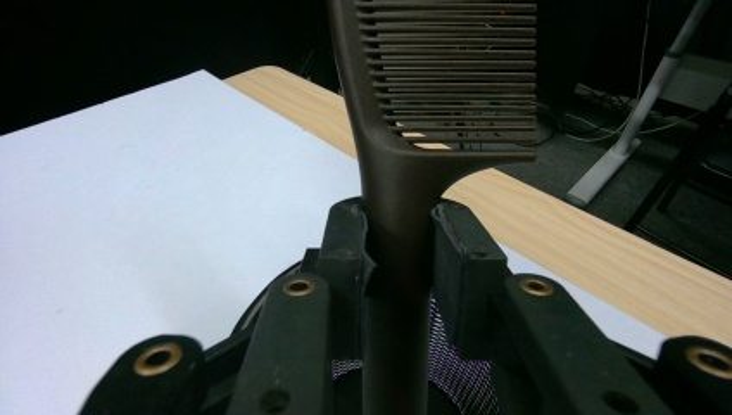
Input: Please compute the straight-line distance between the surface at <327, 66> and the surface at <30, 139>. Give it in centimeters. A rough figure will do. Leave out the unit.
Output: 119
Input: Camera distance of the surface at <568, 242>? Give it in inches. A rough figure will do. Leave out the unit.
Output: 11
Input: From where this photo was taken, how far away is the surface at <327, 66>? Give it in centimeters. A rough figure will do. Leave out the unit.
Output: 143
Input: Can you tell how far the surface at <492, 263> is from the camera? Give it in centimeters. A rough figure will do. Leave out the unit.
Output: 7
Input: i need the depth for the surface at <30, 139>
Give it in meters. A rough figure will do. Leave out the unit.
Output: 0.36
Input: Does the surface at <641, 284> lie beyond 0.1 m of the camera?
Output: Yes.
